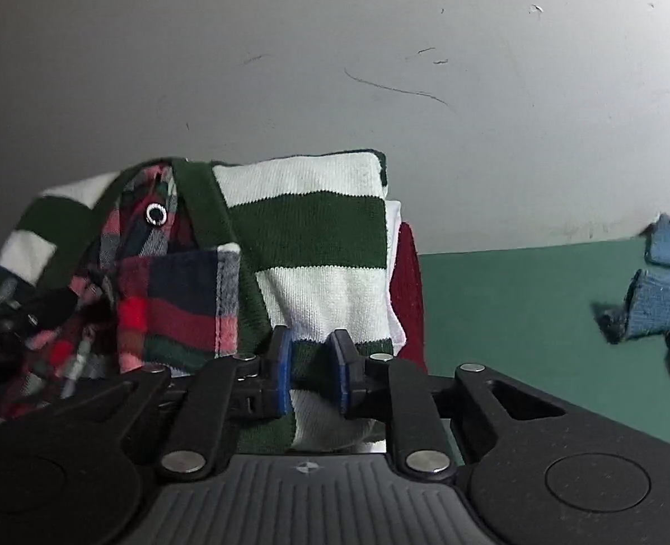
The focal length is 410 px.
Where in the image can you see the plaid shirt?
(166, 301)

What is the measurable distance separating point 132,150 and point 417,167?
0.245 m

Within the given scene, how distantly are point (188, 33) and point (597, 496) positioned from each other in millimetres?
329

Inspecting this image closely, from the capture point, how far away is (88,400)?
72 mm

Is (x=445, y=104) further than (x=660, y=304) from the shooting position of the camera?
Yes

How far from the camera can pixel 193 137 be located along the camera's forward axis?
0.308 m

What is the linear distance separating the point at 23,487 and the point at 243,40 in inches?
11.38

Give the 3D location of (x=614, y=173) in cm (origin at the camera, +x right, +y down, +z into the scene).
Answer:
(21.5, -6.9, 25.7)

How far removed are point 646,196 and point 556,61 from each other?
0.136 meters

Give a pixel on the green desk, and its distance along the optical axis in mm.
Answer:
[524, 301], 264 mm

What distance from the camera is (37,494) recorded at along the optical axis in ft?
0.135

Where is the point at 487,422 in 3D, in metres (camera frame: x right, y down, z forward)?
(0.029, 0.028, 0.070)

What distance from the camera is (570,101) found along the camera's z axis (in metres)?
0.235

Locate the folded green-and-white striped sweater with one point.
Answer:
(312, 233)

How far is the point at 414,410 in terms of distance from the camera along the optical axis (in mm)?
77

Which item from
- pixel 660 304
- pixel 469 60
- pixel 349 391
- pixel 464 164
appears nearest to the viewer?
pixel 349 391

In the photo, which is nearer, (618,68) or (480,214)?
(618,68)

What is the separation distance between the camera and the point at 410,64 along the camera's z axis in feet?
0.802

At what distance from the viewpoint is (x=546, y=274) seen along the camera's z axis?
274 millimetres

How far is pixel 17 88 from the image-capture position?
0.299 meters
